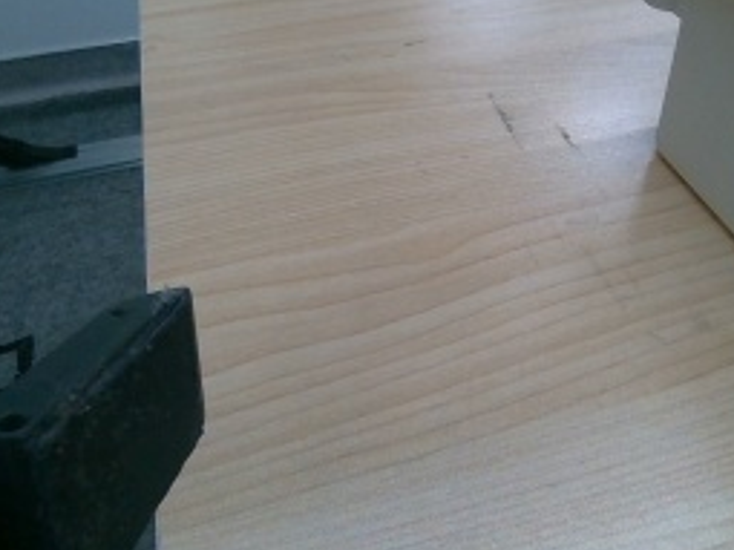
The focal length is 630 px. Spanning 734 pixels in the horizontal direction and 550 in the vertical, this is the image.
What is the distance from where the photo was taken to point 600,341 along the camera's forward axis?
0.643ft

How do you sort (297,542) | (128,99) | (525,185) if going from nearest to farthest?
(297,542)
(525,185)
(128,99)

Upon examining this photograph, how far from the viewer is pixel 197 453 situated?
0.593 feet

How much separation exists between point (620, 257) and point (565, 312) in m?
0.034

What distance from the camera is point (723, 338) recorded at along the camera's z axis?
19.3 cm

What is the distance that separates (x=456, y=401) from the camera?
0.186 metres

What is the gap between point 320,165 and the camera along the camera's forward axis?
26.2 centimetres

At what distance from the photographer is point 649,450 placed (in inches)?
6.72

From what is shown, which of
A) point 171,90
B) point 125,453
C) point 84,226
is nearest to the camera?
point 125,453

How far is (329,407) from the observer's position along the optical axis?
0.188 metres

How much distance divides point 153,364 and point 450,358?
0.422ft

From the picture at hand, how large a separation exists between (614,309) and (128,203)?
3.377 ft

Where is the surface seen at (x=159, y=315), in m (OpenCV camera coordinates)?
(-0.027, 0.005, 0.084)

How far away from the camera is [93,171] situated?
1.164 meters

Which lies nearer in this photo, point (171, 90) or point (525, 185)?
point (525, 185)

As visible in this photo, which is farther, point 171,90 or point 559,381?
point 171,90

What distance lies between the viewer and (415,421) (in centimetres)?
18.2

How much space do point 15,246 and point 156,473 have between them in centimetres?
111.4

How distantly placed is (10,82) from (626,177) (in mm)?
1438

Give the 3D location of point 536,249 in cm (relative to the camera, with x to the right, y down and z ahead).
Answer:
(6.2, -0.9, 22.4)

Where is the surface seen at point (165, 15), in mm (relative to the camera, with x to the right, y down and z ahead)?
(-112, -145, 356)

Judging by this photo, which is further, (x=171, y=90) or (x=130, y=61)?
(x=130, y=61)

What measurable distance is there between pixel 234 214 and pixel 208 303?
4.4 centimetres
